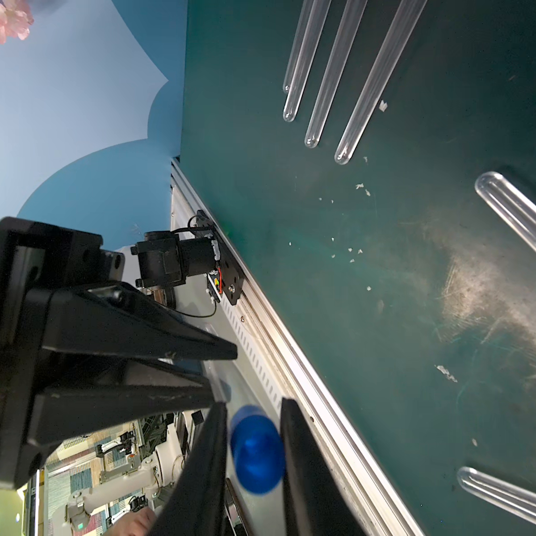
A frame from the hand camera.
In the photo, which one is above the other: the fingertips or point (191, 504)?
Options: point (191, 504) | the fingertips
the fingertips
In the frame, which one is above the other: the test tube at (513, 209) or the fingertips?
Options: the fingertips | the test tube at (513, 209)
the test tube at (513, 209)
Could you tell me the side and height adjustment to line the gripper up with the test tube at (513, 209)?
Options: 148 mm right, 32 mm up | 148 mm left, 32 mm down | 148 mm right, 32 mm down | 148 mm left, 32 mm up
148 mm right, 32 mm up
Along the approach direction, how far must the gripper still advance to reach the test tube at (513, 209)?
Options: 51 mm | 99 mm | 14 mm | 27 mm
99 mm
